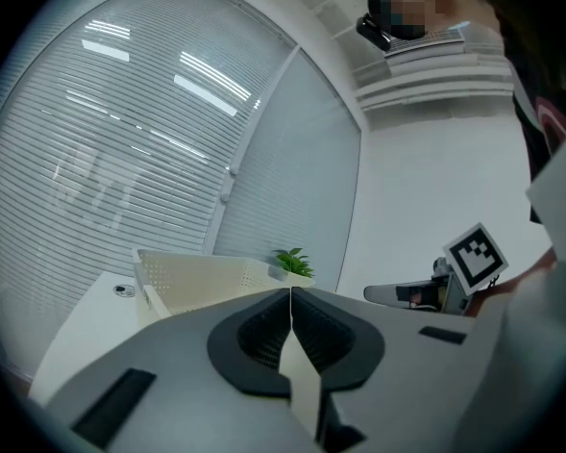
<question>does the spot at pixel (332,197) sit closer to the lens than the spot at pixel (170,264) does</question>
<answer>Nope</answer>
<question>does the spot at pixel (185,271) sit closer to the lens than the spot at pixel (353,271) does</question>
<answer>Yep</answer>
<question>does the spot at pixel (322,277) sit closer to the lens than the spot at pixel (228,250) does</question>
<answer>Nope</answer>
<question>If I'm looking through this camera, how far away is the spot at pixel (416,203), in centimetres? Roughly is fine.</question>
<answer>It's 97 cm away.</answer>
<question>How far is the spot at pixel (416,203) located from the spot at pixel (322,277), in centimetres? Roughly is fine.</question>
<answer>Around 104 cm.</answer>
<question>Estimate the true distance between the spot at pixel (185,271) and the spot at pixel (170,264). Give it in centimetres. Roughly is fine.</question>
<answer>roughly 4 cm</answer>
